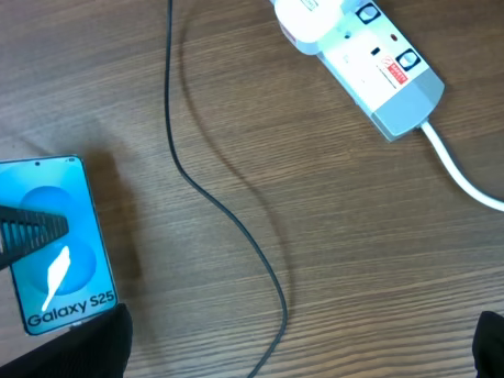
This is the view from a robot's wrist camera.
The gripper tips — how far from the phone? [mm] A rough figure will do. Write numbers in words.
=> two hundred ninety-three millimetres
